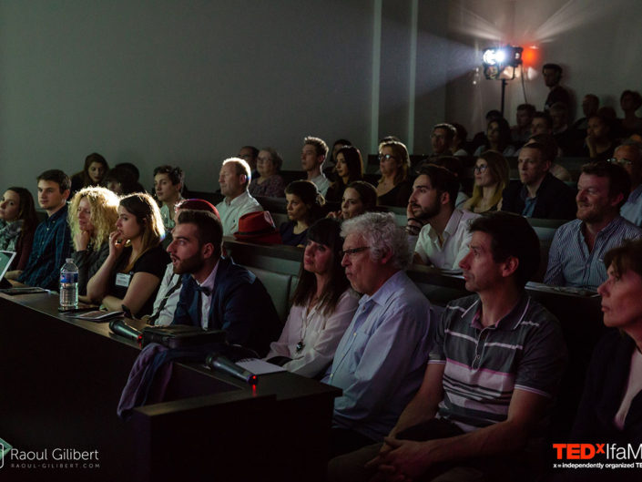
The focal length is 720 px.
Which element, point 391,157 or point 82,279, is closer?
point 82,279

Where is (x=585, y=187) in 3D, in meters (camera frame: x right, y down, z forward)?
(1.16, -0.24, 3.14)

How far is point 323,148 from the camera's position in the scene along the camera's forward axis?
6.72 meters

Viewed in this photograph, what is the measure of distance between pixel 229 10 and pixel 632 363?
23.7 feet

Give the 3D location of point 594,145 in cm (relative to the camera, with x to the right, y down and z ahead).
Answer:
(266, -93, 698)

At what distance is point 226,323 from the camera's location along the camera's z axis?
266 centimetres

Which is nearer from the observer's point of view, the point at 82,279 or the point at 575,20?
the point at 82,279

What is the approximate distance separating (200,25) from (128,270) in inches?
197

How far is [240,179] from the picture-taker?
18.0ft

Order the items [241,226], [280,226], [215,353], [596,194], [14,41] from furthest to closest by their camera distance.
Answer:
[14,41]
[280,226]
[241,226]
[596,194]
[215,353]

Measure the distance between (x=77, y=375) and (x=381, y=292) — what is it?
114 cm

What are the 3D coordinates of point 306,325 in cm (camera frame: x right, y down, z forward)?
(-5, 32, 267)

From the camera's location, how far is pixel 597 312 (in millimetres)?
2109

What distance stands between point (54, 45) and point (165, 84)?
119cm

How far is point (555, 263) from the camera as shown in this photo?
3307 mm

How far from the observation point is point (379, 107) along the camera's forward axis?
30.3 ft

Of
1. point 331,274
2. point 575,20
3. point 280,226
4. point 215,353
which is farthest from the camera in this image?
point 575,20

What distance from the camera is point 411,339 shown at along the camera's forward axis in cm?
220

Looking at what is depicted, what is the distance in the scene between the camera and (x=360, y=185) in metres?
4.16

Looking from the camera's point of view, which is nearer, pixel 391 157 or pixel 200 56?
pixel 391 157

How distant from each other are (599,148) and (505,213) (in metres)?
5.45

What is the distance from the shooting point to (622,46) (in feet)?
28.5

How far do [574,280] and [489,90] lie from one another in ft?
24.3
